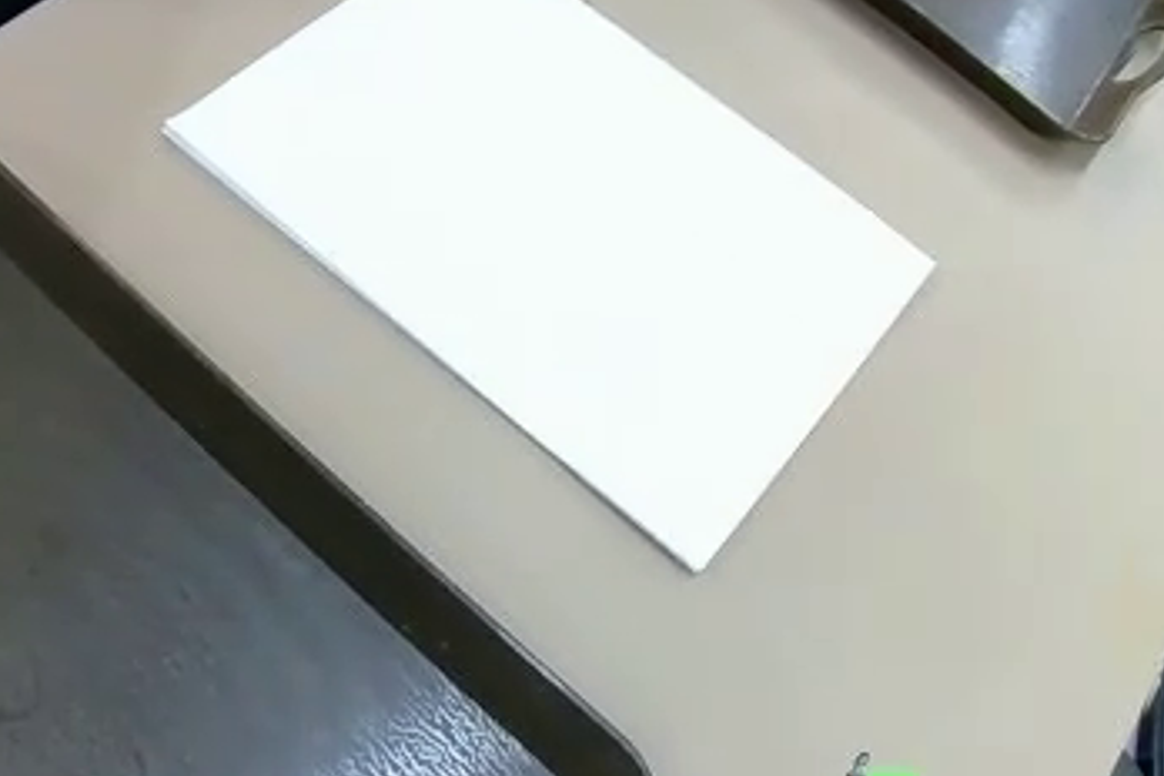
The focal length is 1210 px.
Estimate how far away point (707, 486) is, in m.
0.48
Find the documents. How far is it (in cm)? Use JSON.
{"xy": [553, 222], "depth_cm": 52.8}
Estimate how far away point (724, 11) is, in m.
0.61
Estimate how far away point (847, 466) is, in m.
0.51
